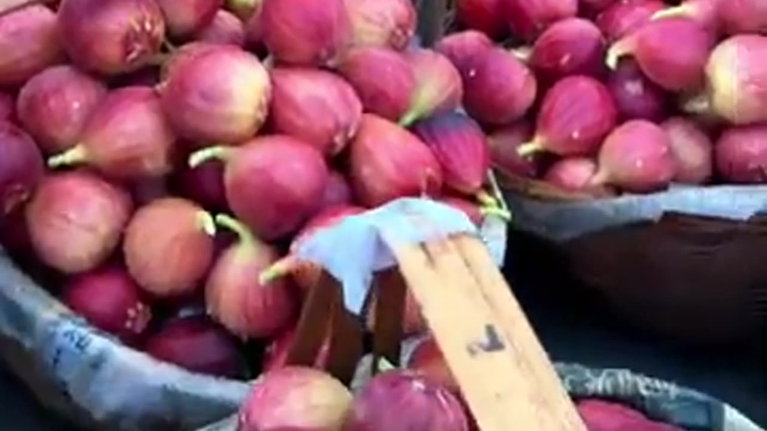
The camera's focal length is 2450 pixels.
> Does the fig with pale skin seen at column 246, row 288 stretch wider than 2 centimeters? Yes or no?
yes
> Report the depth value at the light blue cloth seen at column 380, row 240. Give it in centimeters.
87.2 centimeters
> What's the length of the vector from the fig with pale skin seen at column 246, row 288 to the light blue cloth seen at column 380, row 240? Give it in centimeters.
19.1 centimeters
